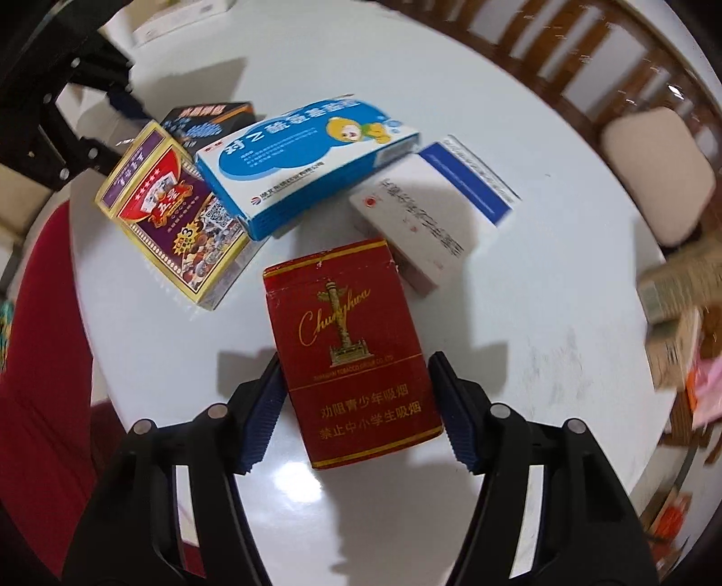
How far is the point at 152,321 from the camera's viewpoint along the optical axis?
12.4 centimetres

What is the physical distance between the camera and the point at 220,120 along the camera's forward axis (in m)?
0.132

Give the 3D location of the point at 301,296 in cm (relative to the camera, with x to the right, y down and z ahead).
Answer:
(-2.3, 0.3, 10.6)

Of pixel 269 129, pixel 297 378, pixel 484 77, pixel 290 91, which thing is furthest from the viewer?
pixel 484 77

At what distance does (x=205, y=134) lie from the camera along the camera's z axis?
128 mm

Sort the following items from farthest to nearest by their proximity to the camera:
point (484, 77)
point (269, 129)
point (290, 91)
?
point (484, 77) > point (290, 91) > point (269, 129)

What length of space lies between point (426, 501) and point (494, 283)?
12.3 cm

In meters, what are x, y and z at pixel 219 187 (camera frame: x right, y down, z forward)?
(-0.063, -0.045, 0.105)

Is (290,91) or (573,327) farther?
(290,91)

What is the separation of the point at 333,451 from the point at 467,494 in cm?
8.5

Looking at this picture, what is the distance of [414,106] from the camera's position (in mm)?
178

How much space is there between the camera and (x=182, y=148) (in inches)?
4.82

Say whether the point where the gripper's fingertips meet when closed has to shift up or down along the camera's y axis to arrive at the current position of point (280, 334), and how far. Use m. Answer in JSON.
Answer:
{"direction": "up", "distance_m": 0.019}

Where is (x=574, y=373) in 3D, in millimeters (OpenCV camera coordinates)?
(134, 53, 131)

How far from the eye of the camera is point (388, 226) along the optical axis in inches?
4.86

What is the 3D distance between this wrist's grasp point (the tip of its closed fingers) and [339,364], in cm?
3.2

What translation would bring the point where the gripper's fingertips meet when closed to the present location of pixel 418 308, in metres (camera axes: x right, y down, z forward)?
(0.027, -0.027, 0.006)

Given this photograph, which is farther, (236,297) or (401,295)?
(236,297)

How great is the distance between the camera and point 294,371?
0.325 feet

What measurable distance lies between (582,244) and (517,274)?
78 mm

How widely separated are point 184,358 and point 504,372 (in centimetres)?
16.9

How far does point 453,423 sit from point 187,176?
173 mm

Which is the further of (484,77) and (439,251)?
(484,77)

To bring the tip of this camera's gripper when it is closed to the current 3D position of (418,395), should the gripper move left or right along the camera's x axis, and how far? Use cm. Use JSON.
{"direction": "right", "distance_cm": 2.0}

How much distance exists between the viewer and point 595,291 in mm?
148

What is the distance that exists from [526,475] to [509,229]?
0.475 ft

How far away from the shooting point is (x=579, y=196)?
0.171 m
